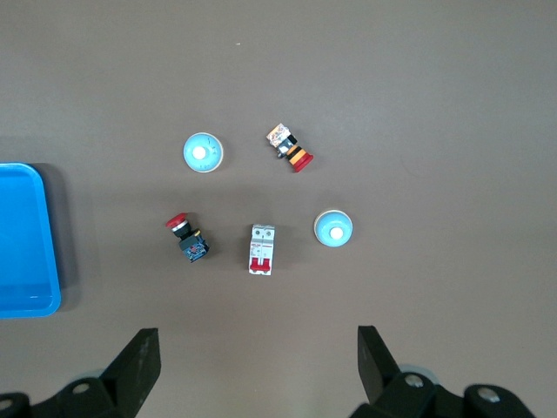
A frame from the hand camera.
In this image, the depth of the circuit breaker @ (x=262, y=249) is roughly 52.0 centimeters.
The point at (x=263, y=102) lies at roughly 54.1 centimeters from the camera.
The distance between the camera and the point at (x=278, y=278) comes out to 59.6 centimeters.
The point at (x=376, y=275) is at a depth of 59.5 centimeters.
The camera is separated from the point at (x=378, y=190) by 56.8 centimeters.
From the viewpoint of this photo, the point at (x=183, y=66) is 53.0 centimeters away.
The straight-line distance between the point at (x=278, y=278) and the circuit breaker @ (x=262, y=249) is 10.0 centimeters.
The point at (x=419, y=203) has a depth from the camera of 57.2 centimeters.
